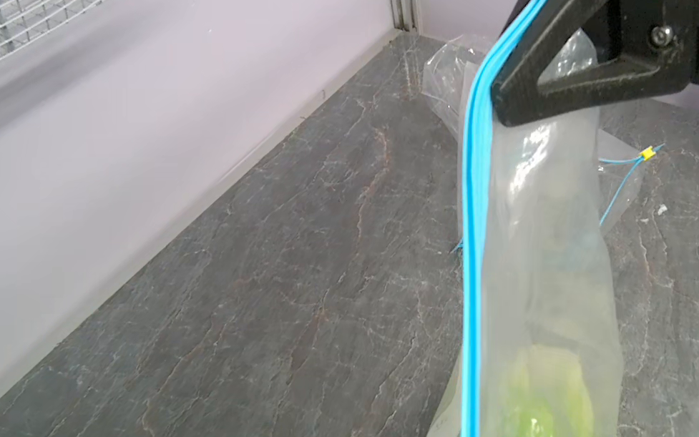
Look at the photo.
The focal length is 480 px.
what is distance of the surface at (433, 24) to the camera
32.8in.
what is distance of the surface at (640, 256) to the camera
17.4in.
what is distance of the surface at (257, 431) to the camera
17.0in.
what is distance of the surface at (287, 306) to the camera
19.9in.
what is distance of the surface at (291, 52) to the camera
28.1in.
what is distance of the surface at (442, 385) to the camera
16.3in.
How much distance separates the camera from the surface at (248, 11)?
25.4in.
